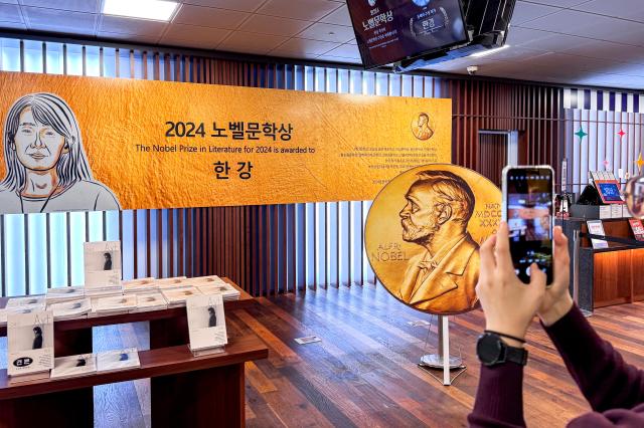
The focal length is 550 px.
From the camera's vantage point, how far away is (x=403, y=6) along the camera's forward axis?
3441 millimetres

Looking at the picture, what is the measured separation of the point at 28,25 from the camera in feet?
17.0

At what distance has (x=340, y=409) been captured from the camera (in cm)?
357

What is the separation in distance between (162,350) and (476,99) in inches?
263

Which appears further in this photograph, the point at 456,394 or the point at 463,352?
the point at 463,352

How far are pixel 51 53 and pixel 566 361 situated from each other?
605 cm

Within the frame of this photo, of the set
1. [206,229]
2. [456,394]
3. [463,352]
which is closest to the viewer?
[456,394]

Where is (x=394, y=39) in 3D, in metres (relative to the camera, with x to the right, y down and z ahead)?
(0.48, -1.15, 3.62)

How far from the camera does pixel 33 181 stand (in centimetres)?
538

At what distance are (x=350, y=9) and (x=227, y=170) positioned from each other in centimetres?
284

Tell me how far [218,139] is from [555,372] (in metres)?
4.08

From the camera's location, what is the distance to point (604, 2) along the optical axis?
4.62 meters

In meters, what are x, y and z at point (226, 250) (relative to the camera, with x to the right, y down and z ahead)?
(-1.16, 0.45, 6.66)

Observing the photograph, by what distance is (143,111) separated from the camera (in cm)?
579

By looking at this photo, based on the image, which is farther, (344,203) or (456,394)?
(344,203)

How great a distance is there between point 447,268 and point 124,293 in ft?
6.64

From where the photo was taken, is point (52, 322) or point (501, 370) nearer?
point (501, 370)

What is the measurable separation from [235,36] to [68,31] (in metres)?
1.63

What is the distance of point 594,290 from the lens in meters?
6.14

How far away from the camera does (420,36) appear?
3.42 m

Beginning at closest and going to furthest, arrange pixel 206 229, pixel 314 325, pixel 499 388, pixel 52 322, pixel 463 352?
pixel 499 388, pixel 52 322, pixel 463 352, pixel 314 325, pixel 206 229

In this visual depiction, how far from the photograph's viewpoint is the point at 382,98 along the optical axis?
703cm

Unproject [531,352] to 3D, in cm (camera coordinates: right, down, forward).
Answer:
(176, 116, 460)
